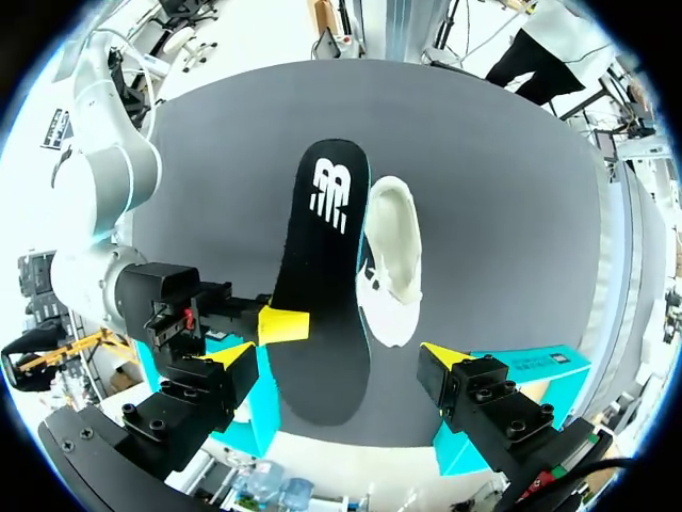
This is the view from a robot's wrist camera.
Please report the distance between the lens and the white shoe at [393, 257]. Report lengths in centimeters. 31.9
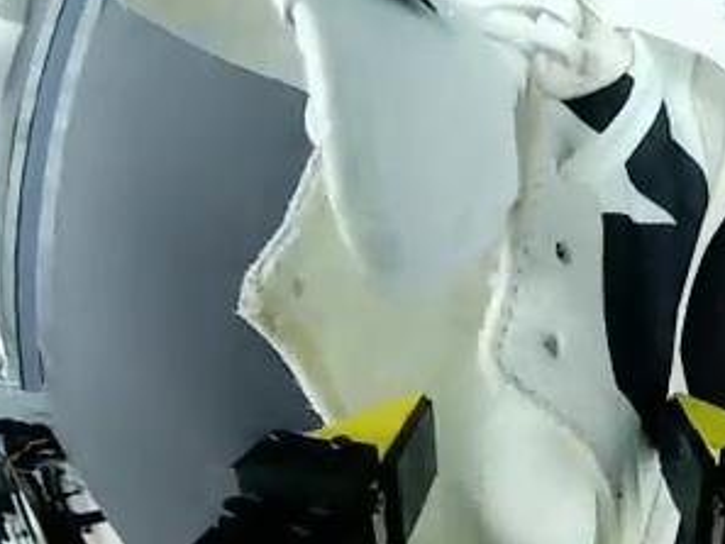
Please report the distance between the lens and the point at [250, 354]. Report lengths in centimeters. 30.3
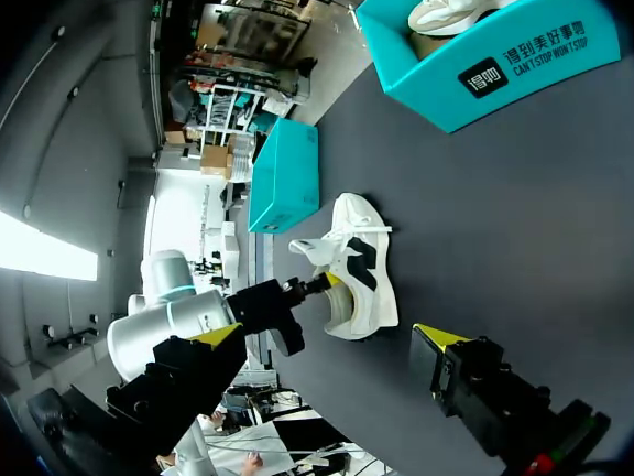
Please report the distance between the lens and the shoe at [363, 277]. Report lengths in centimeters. 38.2
